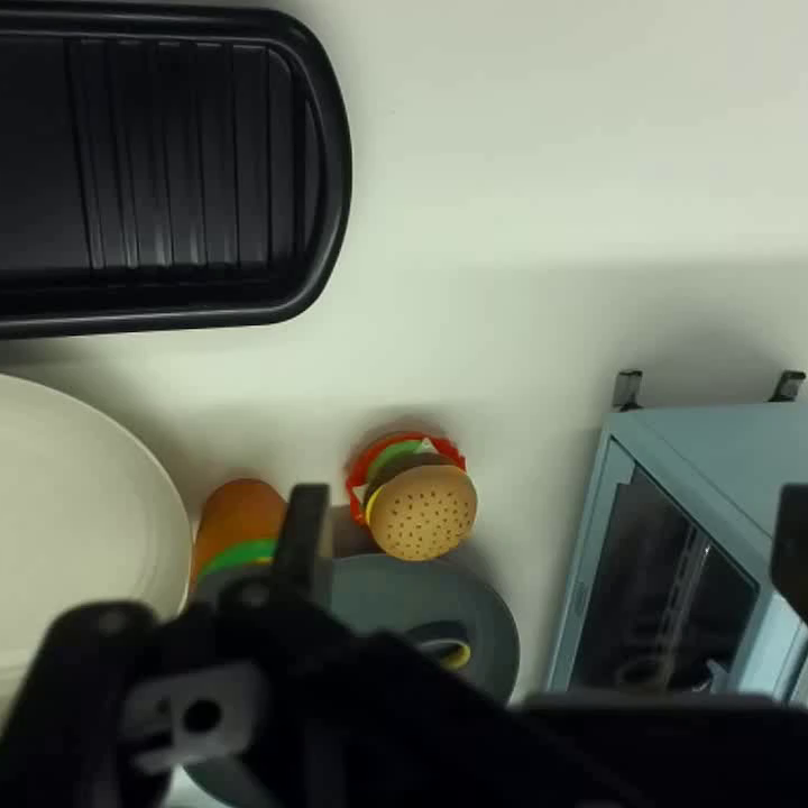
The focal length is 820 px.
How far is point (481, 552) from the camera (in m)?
0.59
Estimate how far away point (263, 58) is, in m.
0.40
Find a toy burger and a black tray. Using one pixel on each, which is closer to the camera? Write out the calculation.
Toy burger: at (409, 484), depth ≈ 48.4 cm
Black tray: at (58, 170), depth ≈ 40.2 cm
Comparison: 40.2 < 48.4
Closer to the camera: black tray
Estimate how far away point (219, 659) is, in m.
0.11
